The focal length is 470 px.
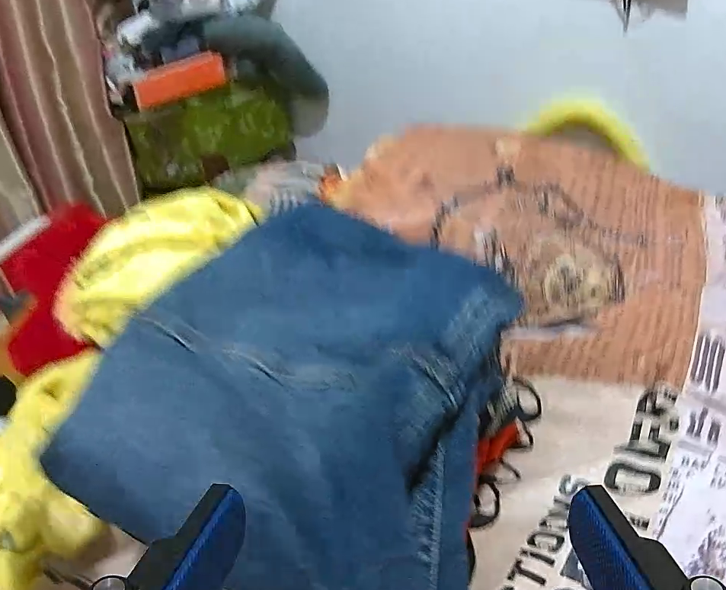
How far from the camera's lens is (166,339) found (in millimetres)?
235

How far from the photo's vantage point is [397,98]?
1403mm

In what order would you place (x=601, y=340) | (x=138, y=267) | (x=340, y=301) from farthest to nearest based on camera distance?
(x=138, y=267)
(x=601, y=340)
(x=340, y=301)

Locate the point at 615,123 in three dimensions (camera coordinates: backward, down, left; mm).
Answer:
(-1068, -486, -649)

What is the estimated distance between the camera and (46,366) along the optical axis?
455 mm

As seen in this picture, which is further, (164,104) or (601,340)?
(164,104)

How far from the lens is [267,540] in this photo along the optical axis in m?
0.15

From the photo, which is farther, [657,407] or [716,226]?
[716,226]

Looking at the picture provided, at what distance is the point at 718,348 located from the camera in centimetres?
29.8

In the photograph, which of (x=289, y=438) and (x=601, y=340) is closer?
(x=289, y=438)

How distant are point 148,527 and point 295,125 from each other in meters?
1.68

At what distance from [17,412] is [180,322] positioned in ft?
0.80

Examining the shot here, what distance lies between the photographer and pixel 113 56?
1.40 metres

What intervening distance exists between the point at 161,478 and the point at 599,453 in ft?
0.85

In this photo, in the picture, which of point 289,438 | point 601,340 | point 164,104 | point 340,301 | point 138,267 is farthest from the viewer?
point 164,104

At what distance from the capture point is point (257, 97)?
1444 millimetres

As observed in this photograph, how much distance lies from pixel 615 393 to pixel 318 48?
1490 millimetres

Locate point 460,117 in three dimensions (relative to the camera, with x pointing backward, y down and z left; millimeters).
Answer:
(-1325, -543, -279)

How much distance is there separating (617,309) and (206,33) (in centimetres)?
133.3

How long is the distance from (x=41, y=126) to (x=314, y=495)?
1665 millimetres

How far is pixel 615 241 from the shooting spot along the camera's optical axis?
456 millimetres

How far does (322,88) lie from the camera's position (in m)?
1.49

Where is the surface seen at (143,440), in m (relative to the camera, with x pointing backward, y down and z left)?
(-0.180, 0.059, 0.096)
